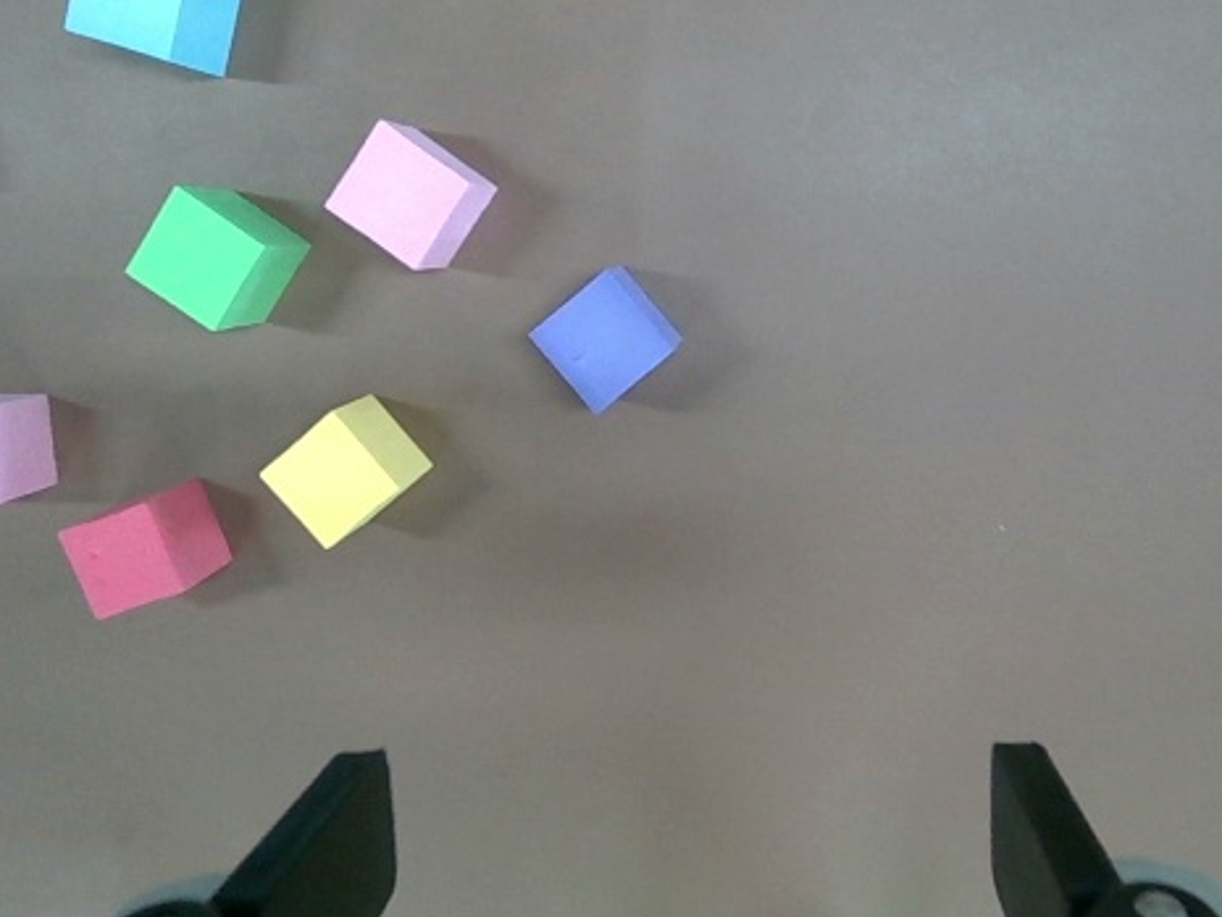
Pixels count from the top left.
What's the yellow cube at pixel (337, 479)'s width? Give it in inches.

3.0 in.

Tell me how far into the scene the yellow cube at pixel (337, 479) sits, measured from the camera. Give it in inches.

23.3 in.

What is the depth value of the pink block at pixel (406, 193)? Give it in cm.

56.7 cm.

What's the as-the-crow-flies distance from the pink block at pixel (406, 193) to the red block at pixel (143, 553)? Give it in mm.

268 mm.

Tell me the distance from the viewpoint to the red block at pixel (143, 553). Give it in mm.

598 mm.

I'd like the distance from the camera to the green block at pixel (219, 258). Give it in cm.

57.0 cm.

